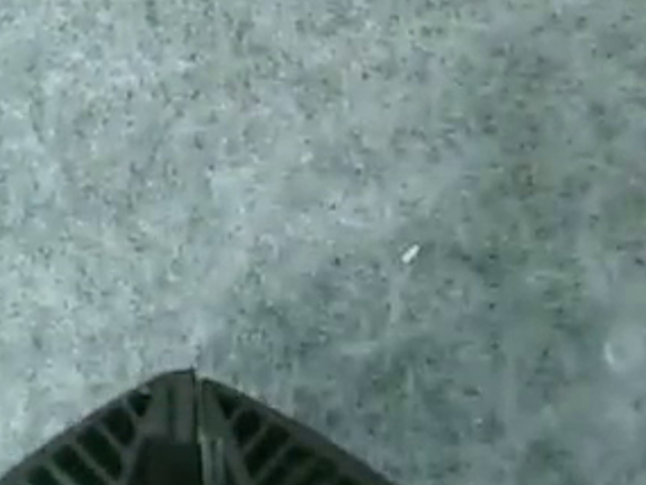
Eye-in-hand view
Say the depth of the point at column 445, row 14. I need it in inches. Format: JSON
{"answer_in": 7.6}
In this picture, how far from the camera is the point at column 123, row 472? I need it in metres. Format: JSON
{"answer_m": 0.108}
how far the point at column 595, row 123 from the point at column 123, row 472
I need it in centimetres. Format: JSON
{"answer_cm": 11.2}
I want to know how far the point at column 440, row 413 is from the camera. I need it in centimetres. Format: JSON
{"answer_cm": 16.6}
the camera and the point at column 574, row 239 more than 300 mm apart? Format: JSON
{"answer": false}
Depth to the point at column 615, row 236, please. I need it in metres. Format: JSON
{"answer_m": 0.176}
